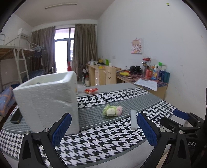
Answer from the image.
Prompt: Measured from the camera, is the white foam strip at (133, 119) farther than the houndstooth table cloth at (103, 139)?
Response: yes

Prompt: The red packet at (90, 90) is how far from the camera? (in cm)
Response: 46.9 cm

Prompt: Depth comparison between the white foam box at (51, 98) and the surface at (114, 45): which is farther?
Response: the surface at (114, 45)

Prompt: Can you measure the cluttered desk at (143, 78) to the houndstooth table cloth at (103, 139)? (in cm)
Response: 89.0 cm

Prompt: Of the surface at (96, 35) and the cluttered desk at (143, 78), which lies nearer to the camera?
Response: the cluttered desk at (143, 78)

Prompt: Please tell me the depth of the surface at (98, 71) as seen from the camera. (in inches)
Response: 69.8 in

